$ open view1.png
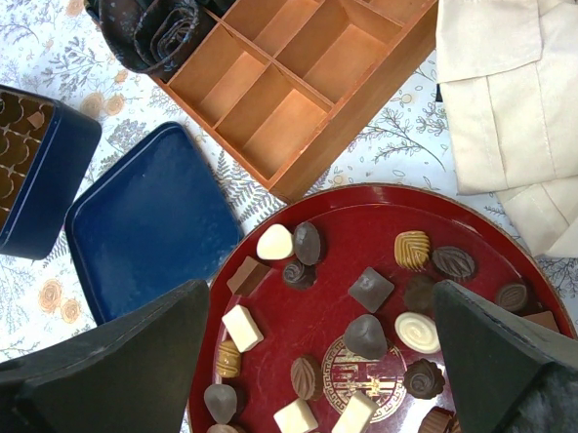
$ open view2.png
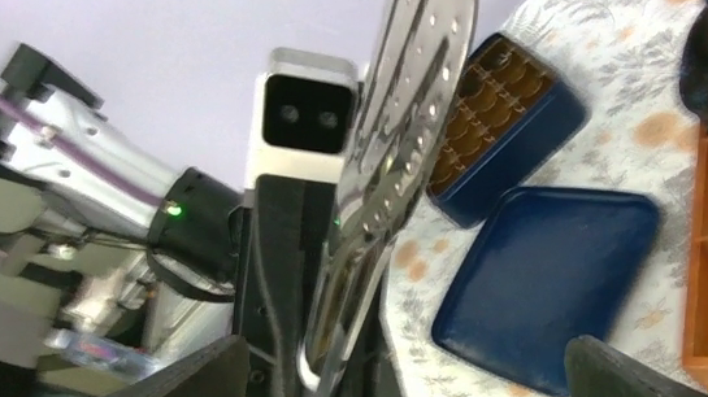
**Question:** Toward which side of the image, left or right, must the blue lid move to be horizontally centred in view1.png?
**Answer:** Right

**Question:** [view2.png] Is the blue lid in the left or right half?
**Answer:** Right

